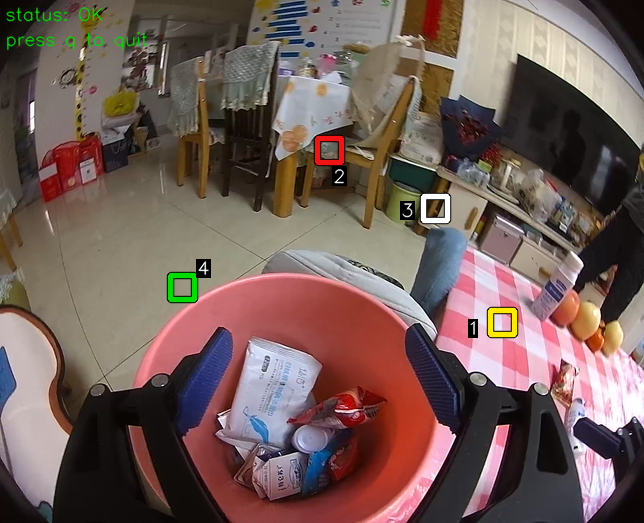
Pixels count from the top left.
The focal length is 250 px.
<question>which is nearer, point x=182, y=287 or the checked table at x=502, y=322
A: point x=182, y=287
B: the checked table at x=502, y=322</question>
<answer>B</answer>
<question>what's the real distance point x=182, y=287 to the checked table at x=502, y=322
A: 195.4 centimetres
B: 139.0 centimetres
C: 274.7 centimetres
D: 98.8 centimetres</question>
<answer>D</answer>
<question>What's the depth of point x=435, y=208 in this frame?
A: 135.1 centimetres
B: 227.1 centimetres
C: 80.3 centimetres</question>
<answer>A</answer>
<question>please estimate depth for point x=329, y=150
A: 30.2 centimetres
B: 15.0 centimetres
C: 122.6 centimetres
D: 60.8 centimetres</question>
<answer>C</answer>
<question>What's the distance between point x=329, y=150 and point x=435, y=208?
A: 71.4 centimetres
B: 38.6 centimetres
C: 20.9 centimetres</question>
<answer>A</answer>
